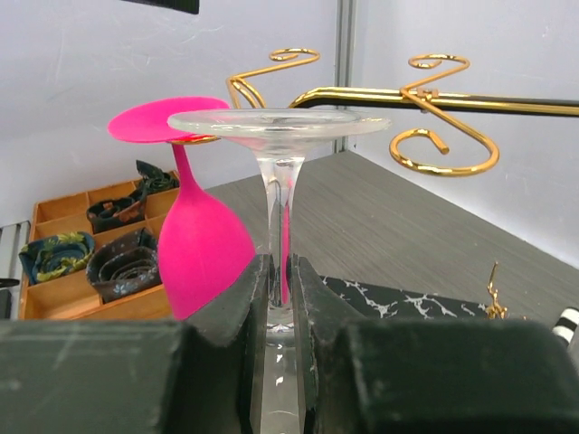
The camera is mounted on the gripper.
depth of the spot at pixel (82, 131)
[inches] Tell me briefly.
Looks like 25 inches.
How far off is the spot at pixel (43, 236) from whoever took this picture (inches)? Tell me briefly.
22 inches or so.
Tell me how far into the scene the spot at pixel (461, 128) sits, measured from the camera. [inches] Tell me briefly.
Close to 8 inches.
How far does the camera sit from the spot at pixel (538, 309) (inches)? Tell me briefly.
Looks like 18 inches.
